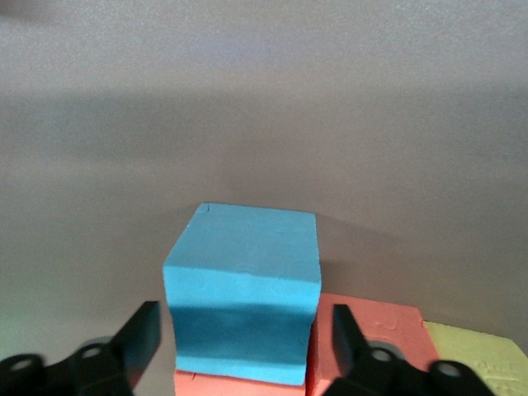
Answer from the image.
Question: To bring the orange block at [397, 325] horizontally closer to the yellow block at [493, 356], is moving it rightward in the image the wrong way?
Answer: no

Question: If this photo were mirrored left-to-right, would the yellow block at [493, 356] appear on the right or left of the orange block at [397, 325]?
Answer: left

